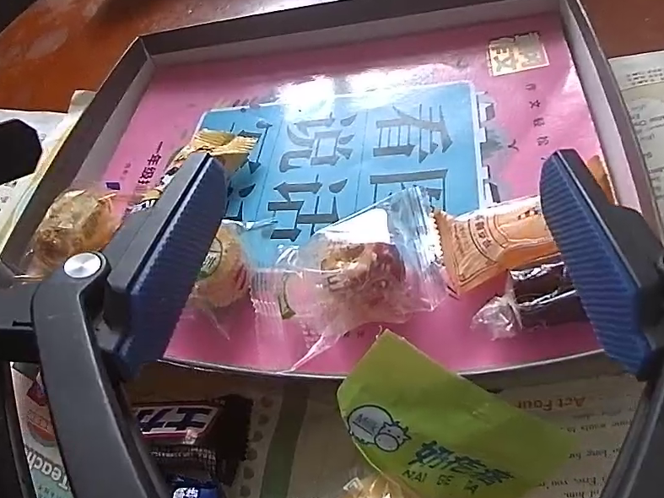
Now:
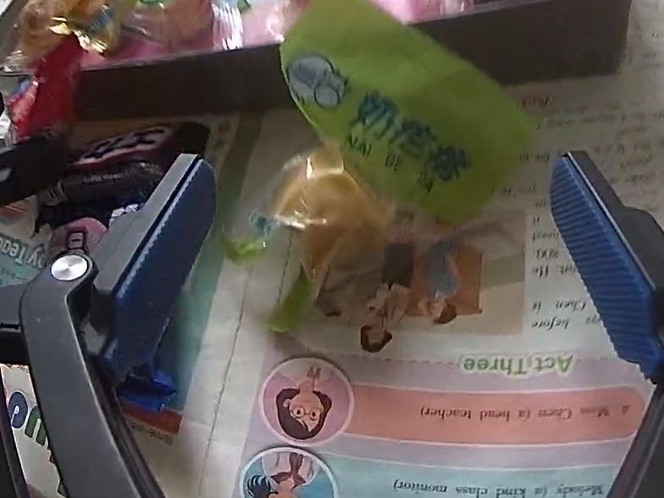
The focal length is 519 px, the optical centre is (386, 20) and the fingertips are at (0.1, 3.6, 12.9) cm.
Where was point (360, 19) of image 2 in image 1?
[417, 373]
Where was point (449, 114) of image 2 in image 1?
[498, 449]
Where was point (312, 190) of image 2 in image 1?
out of view
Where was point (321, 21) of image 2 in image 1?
[379, 374]
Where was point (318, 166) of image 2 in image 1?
[379, 497]
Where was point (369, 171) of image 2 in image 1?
[423, 490]
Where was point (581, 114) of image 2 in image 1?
[613, 417]
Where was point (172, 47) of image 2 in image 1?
[209, 326]
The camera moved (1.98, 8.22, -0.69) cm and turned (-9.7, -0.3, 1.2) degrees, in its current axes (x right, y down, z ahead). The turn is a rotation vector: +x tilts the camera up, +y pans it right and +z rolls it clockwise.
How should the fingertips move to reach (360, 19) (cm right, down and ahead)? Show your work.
In image 1: (417, 373)
Lens distortion: too large to triangulate
Depth by eye ~ 14.9 cm
Right of the camera = (x - centre x) * depth / focal length = (360 - 386) * 14.9 / 519 = -0.7 cm
Down from the camera = (y - centre y) * depth / focal length = (19 - 20) * 14.9 / 519 = 0.0 cm
From the fingertips = (right, down, depth) - fingertips = (-0.7, 0.0, 14.9) - (0.1, 3.6, 12.9) = (-0.8, -3.6, 2.0) cm
Would closing now pinch that exact spot? no
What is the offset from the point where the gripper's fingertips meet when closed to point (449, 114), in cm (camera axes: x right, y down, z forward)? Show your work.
In image 1: (498, 449)
Lens distortion: too large to triangulate
Depth by eye ~ 14.1 cm
Right of the camera = (x - centre x) * depth / focal length = (449 - 386) * 14.1 / 519 = 1.7 cm
Down from the camera = (y - centre y) * depth / focal length = (114 - 20) * 14.1 / 519 = 2.6 cm
From the fingertips = (right, down, depth) - fingertips = (1.7, 2.6, 14.1) - (0.1, 3.6, 12.9) = (1.6, -1.0, 1.2) cm
Would closing now pinch that exact spot? maybe
